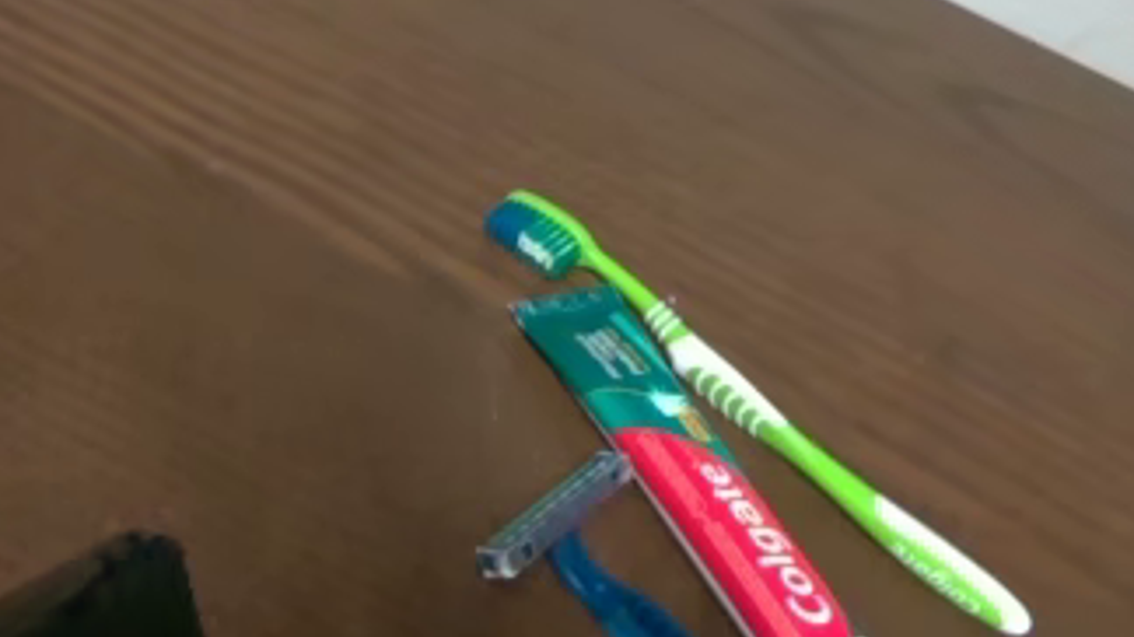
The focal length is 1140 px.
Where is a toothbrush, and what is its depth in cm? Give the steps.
Location: (533, 222)
Edge pixels: (502, 203), (1031, 624)
Size in pixels = √((1031 - 502)² + (624 - 203)²) = 676 px
True size ≈ 18.4 cm
Depth = focal length × true size / size in pixels = 1140 × 18.4 / 676 = 31.0 cm
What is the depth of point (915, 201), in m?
0.44
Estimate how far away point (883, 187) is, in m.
0.44
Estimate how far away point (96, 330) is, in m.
0.26
